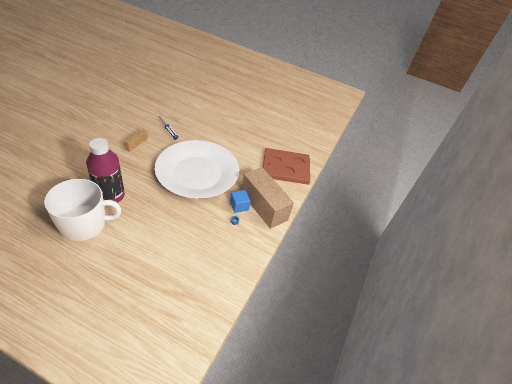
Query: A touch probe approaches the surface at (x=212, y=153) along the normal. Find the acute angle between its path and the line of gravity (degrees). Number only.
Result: 24
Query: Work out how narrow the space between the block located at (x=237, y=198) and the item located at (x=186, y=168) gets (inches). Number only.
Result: 0.6
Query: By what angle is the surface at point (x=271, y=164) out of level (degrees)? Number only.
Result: 3
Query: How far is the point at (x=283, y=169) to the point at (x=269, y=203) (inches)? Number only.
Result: 6.5
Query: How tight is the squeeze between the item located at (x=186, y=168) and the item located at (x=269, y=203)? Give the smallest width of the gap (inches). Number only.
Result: 0.7
